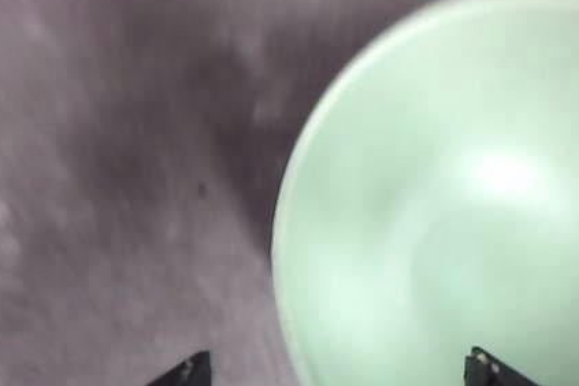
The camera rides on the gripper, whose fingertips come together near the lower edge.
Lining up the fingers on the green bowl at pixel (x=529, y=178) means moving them 7.7 centimetres right and 0.8 centimetres up.
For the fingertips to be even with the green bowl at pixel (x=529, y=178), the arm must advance 13.1 centimetres.
